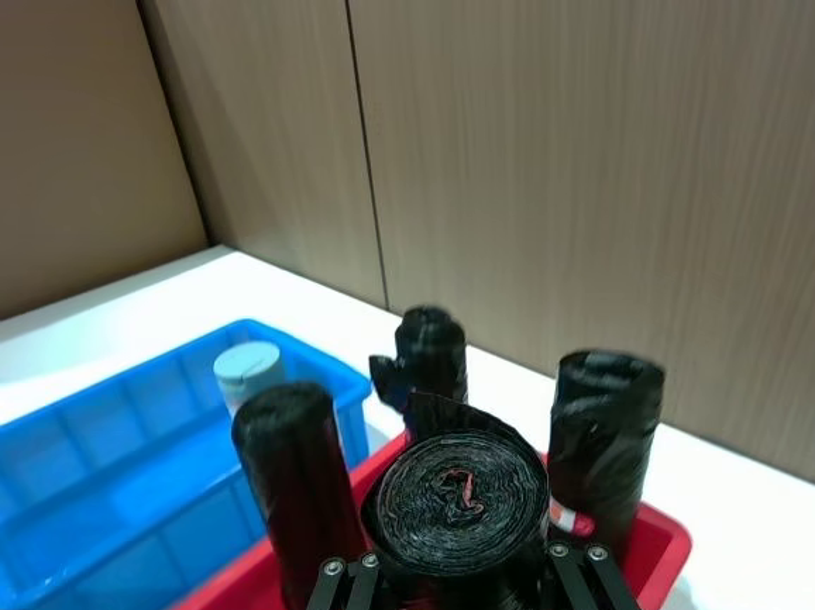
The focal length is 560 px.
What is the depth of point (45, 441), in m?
0.40
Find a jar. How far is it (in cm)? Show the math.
Location: (250, 378)
Edge pixels: (218, 386), (283, 361)
Span in pixels = √((283 − 218)² + (386 − 361)²) = 70 px
True span ≈ 4.9 cm
Depth = focal length × true span ÷ span in pixels = 560 × 4.9 ÷ 70 = 39.2 cm
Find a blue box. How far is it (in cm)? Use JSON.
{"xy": [99, 465], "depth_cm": 42.7}
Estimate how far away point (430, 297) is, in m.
0.57
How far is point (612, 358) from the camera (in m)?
0.25
